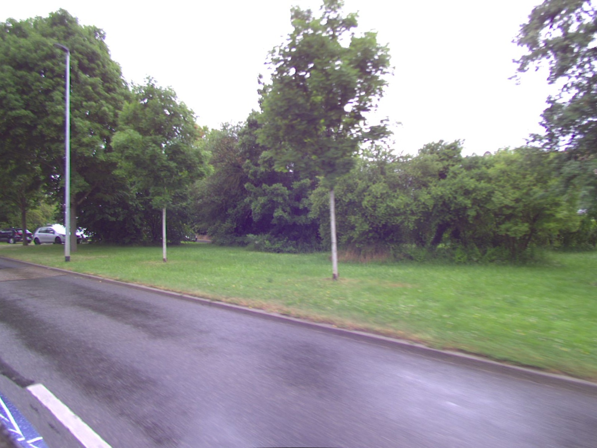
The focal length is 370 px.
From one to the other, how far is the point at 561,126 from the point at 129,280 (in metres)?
11.7

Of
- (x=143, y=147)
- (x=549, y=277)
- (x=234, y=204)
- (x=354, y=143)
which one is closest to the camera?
(x=354, y=143)

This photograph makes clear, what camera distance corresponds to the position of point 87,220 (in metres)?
25.2

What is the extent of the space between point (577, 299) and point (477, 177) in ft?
33.2

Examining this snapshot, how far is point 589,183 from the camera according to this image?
345 inches

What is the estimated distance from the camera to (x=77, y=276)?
11.6 metres

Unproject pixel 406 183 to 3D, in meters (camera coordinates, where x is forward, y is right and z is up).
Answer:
(16.31, 4.73, 1.73)

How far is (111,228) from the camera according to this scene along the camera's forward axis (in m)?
26.8

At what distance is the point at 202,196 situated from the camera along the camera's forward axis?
99.0 ft

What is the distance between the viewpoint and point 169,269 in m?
12.1

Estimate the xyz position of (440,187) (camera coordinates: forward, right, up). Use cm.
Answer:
(1569, 599, 149)

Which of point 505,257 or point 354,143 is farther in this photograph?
point 505,257

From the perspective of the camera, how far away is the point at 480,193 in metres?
14.7

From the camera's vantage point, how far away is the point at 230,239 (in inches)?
1176

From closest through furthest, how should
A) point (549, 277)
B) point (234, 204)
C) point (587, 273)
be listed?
point (549, 277) < point (587, 273) < point (234, 204)

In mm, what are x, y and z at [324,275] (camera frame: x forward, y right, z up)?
(10646, 731, -1439)

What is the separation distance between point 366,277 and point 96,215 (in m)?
21.0

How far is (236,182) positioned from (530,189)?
1831cm

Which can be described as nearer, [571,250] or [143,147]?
[143,147]

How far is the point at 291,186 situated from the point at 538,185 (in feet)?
44.9

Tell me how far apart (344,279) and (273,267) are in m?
5.40

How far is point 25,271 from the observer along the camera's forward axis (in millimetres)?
13875

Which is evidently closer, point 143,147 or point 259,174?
point 143,147
